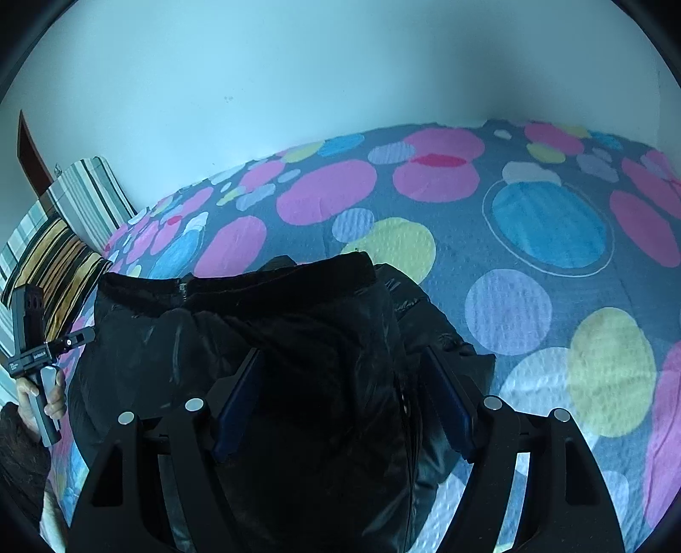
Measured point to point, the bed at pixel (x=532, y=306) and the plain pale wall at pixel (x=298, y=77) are 584 mm apart.
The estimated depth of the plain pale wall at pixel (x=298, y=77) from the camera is 423 mm.
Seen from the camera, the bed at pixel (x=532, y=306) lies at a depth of 167 mm.
